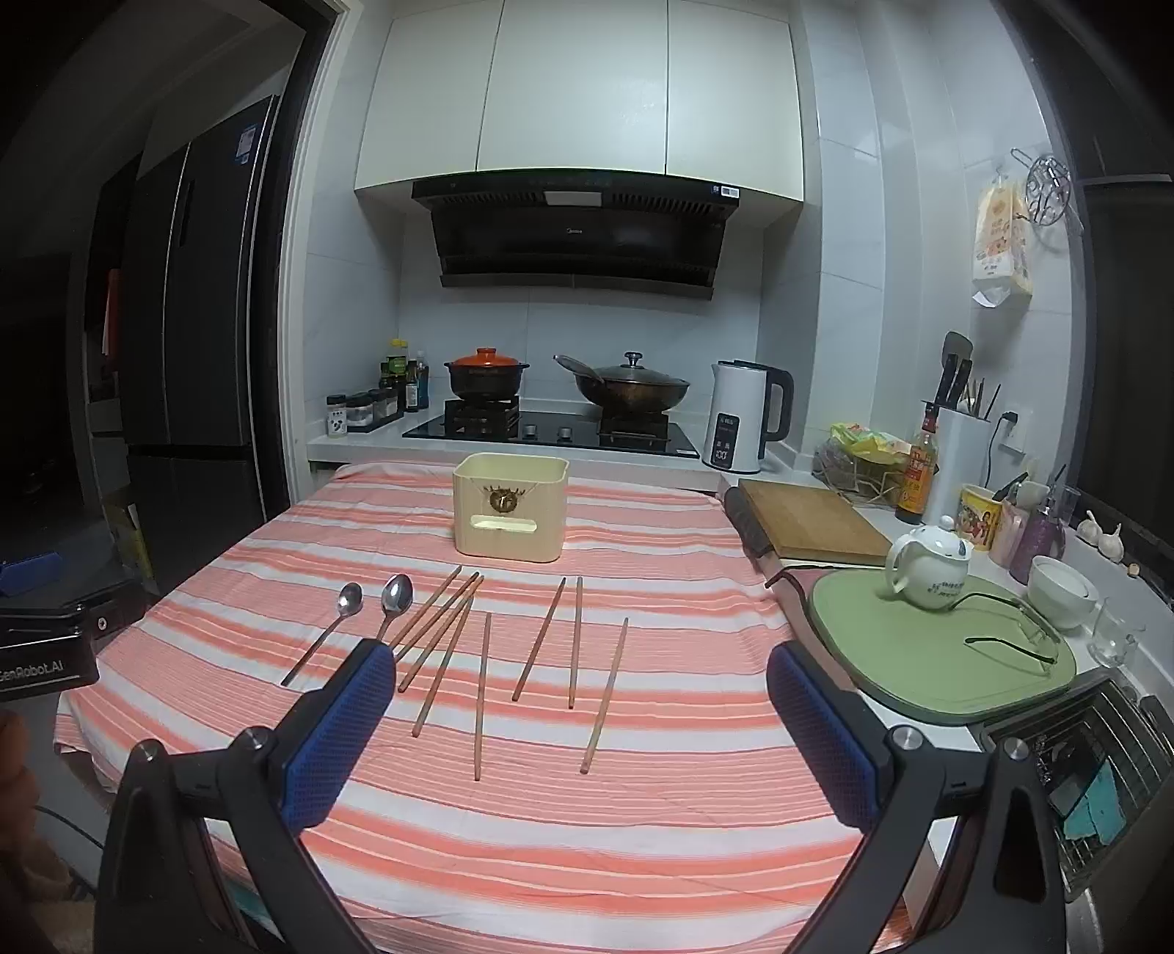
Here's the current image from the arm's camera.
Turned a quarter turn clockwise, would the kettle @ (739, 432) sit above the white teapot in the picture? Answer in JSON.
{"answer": "yes"}
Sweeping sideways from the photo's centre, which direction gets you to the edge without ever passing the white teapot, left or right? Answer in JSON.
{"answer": "left"}
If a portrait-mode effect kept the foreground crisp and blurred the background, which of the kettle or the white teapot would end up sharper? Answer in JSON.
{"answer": "the white teapot"}
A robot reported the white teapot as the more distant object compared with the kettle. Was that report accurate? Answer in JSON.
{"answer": "no"}
